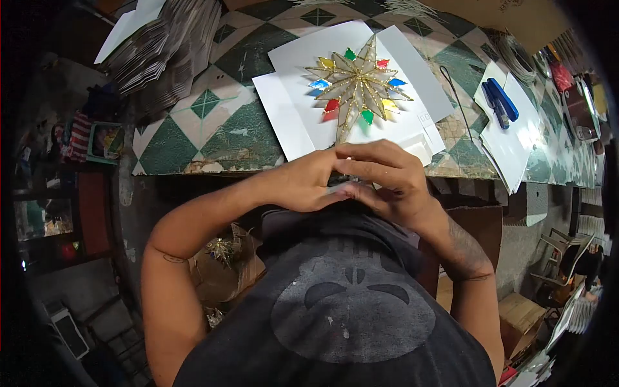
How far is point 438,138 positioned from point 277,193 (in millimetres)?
313

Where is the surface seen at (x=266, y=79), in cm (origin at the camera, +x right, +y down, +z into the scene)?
(-9.4, -21.2, 33.6)

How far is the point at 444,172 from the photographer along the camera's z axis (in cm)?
32.3

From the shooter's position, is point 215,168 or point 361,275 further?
point 215,168

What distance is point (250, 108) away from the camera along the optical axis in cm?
35.8

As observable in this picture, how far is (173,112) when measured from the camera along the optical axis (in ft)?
1.26

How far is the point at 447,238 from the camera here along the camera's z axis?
246mm

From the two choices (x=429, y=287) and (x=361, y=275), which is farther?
(x=429, y=287)

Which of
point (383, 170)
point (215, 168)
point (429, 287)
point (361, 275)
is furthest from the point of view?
point (429, 287)

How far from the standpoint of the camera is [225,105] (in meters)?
0.36

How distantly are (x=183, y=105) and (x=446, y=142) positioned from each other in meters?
0.60

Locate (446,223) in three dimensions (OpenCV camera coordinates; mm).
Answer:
(197, 51, 248)

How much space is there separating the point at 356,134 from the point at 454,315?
37.7cm

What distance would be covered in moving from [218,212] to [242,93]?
10.22 inches

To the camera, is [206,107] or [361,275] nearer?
[361,275]

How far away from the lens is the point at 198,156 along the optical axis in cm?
37.2

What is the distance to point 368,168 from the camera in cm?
20.9

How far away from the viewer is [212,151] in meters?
0.37

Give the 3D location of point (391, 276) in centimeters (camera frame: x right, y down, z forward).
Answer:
(12.8, 14.8, 29.4)

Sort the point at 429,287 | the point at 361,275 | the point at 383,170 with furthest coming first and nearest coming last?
1. the point at 429,287
2. the point at 361,275
3. the point at 383,170

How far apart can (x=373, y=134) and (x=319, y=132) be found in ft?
0.32

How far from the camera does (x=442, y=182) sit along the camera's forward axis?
3.357 feet

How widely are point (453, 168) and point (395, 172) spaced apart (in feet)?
0.75
